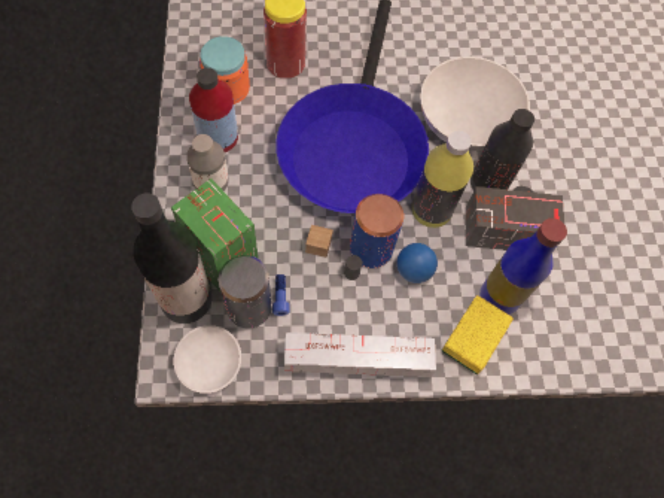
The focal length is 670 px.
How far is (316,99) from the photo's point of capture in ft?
3.59

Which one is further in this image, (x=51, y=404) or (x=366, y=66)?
(x=51, y=404)

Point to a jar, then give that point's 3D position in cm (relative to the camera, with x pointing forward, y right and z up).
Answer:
(285, 32), at (103.5, -7.3, 34.0)

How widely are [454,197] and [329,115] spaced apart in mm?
280

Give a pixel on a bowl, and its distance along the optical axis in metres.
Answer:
(207, 358), 0.946 metres

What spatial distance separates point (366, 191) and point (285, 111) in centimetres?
20.4

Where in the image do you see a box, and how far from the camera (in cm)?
(506, 216), 98.2 cm

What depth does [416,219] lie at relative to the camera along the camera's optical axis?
105.3cm

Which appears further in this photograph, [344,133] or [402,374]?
[344,133]

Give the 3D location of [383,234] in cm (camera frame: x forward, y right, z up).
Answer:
(90.8, 6.9, 1.9)

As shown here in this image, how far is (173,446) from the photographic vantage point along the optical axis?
1.56 metres

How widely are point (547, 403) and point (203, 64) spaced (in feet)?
3.74

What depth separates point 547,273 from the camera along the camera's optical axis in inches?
34.21

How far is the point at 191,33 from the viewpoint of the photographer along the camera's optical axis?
1180mm

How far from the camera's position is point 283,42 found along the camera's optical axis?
105.7cm

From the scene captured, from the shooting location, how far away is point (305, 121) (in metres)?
1.10

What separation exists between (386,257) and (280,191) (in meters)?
0.20

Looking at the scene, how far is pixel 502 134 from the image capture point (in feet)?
3.11

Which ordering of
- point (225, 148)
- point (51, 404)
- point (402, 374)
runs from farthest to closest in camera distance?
point (51, 404), point (225, 148), point (402, 374)

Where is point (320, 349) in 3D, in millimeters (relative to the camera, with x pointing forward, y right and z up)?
(921, -16, -136)

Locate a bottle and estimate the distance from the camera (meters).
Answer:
(170, 263), 0.786 meters
